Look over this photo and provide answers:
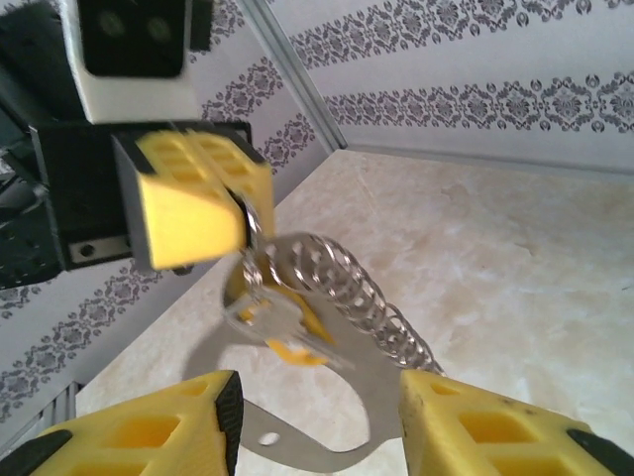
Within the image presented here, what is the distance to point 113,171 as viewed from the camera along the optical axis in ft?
0.557

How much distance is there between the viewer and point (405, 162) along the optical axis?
671 millimetres

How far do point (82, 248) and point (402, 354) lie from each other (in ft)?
0.491

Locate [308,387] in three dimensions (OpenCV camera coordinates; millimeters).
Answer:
(-10, 165, 444)

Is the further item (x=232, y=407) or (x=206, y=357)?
(x=206, y=357)

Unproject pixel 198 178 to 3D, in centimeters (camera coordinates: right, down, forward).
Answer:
(-4.3, -2.3, 14.0)

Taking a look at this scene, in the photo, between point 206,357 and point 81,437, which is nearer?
point 81,437

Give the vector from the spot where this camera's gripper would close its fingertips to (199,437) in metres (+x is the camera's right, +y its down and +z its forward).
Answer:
(-0.021, -0.002, -0.028)

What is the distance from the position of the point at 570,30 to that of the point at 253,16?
55.4 cm

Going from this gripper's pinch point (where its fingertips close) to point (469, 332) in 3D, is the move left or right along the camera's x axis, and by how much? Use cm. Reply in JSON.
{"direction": "right", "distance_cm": 15.0}

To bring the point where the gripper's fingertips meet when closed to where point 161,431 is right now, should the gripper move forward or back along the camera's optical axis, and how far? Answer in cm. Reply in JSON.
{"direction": "back", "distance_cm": 2.2}

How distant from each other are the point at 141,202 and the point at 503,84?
0.490 m

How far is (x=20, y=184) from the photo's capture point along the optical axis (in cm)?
25.4

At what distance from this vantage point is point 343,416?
0.394 meters

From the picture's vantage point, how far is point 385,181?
662 mm

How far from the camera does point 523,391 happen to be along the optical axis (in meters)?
0.323

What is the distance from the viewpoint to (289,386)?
0.459 meters

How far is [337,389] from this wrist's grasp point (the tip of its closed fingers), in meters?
0.351

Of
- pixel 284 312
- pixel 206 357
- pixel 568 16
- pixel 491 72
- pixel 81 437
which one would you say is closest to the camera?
pixel 81 437

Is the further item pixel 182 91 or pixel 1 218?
pixel 1 218

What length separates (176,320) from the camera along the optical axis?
70.4cm

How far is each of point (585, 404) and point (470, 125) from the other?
0.405 metres

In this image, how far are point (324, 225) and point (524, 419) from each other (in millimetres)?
603

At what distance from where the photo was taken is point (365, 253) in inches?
22.01

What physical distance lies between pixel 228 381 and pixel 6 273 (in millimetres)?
236

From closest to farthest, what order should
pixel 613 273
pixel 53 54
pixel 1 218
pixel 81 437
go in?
pixel 81 437, pixel 53 54, pixel 1 218, pixel 613 273

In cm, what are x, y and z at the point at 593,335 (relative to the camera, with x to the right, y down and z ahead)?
(23.3, 7.9, 32.4)
